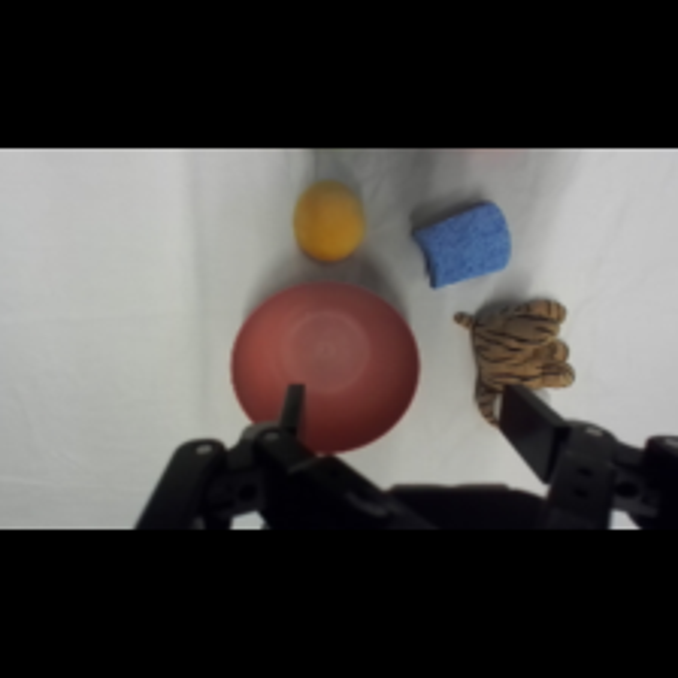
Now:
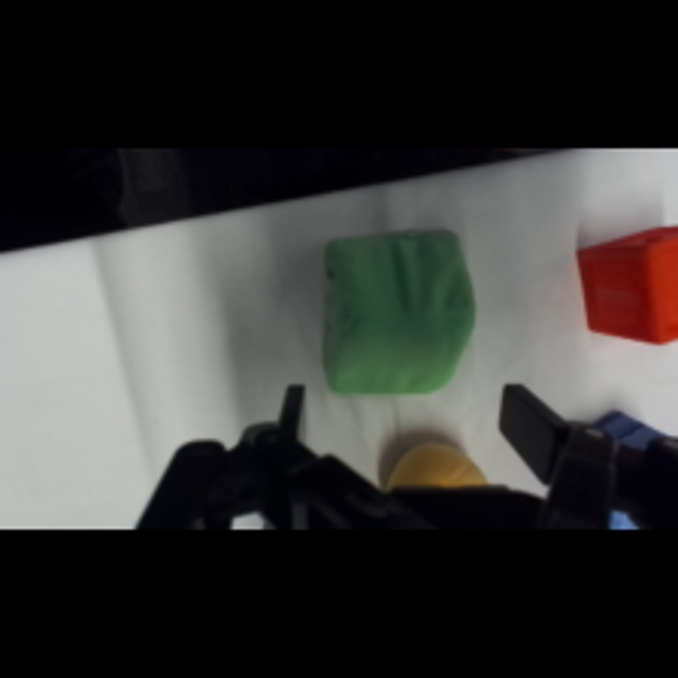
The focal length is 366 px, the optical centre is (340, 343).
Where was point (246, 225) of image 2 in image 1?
out of view
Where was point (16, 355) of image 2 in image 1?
out of view
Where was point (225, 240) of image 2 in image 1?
out of view
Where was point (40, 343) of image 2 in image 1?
out of view
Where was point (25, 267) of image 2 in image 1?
out of view
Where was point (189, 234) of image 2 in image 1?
out of view
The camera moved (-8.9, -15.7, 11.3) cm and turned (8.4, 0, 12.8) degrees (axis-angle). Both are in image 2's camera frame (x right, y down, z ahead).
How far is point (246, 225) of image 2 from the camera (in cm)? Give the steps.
Match in image 1: out of view, so can't triangulate
Estimated depth ≈ 22.0 cm
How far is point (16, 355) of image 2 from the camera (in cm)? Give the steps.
Match in image 1: out of view, so can't triangulate
Estimated depth ≈ 22.3 cm
